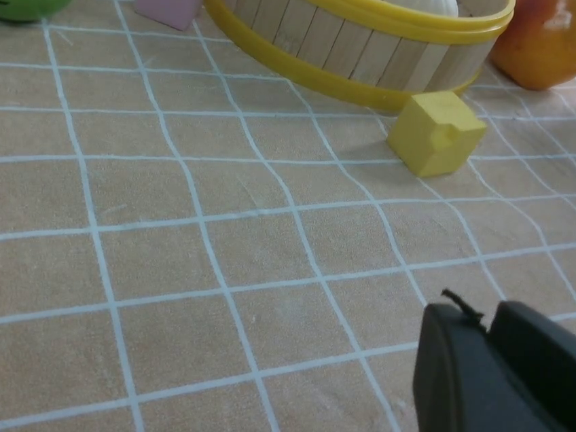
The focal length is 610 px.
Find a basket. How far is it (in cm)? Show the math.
Position in the image: (373, 52)
Opposite edges: (219, 26), (505, 26)
Span in the image = 505 - 219 = 286 px
Real span ≈ 18.2 cm
Distance from the camera = focal length * real span / span in the image = 610 * 18.2 / 286 = 38.8 cm
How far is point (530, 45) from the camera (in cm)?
44.1
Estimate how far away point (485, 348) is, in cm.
9.8
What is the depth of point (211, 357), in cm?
23.3
